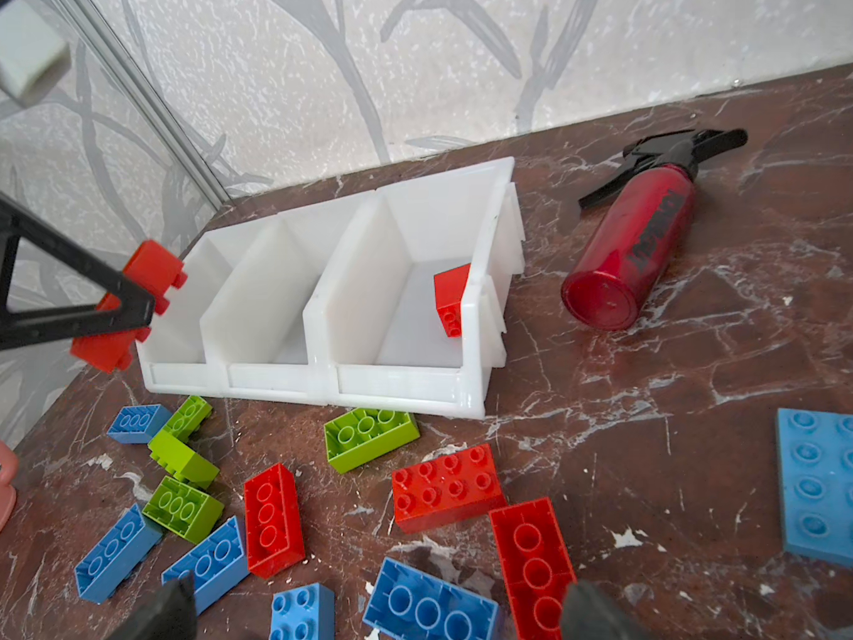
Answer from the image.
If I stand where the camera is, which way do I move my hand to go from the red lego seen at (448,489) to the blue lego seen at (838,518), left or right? right
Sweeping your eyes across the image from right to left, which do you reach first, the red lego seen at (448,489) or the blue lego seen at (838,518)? the blue lego
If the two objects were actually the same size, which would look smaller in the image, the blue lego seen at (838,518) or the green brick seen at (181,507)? the green brick
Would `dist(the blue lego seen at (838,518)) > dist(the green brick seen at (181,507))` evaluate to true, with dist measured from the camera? no
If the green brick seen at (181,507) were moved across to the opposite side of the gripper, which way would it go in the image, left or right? right
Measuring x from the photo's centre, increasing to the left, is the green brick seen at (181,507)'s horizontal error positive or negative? positive
